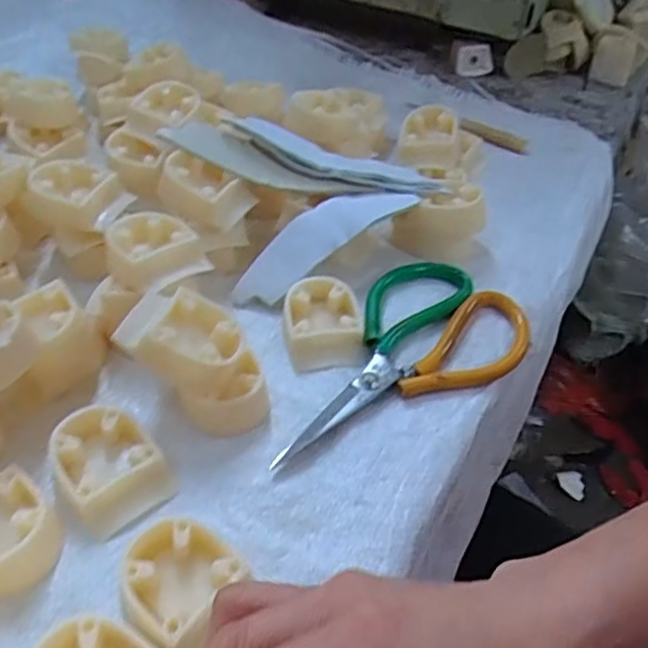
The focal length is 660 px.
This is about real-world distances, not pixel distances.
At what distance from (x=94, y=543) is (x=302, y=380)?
0.141m

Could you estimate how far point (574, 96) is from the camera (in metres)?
0.708

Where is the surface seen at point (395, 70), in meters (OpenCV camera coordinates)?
(0.076, -0.270, 0.703)

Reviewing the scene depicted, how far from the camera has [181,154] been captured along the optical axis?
0.445 m

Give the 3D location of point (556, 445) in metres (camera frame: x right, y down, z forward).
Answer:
(0.440, 0.229, 1.249)

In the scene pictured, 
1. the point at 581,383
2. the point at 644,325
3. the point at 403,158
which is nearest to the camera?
the point at 403,158

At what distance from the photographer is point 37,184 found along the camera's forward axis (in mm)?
424

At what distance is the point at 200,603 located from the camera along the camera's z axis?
0.281 metres

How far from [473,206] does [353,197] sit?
0.083 meters

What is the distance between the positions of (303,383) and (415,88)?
1.352ft

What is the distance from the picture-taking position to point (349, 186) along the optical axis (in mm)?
453

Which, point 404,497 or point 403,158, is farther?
point 403,158

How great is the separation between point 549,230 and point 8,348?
14.97 inches

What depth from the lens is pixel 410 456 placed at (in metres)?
0.349

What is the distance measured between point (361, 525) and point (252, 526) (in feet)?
0.173

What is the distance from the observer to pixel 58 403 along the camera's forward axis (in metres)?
0.375

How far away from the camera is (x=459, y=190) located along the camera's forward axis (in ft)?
1.538

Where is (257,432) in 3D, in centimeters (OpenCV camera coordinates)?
(-3.6, 5.9, 36.1)

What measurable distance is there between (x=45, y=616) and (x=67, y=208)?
0.789 ft

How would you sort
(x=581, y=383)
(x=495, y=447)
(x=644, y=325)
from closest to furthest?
(x=495, y=447)
(x=644, y=325)
(x=581, y=383)

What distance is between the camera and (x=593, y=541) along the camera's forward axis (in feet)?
0.882

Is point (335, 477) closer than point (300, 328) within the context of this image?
Yes
